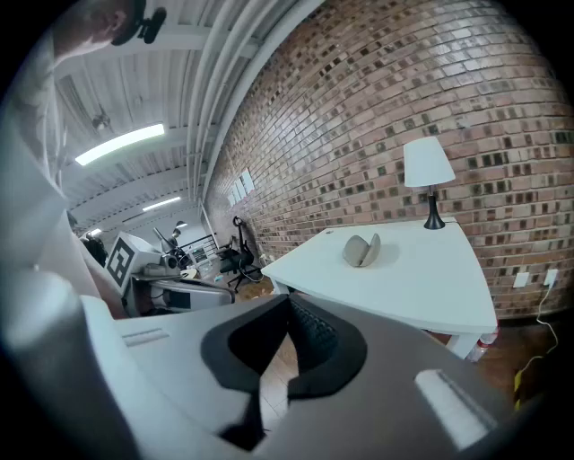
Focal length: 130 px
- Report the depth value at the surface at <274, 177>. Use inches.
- Approximately 50.3 inches.
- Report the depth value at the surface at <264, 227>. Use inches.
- Approximately 71.6 inches.
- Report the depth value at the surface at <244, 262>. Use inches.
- Approximately 82.8 inches.
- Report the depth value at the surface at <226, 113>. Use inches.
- Approximately 60.3 inches.
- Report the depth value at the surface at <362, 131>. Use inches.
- Approximately 23.1 inches.
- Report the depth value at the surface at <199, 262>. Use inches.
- Approximately 152.7 inches.
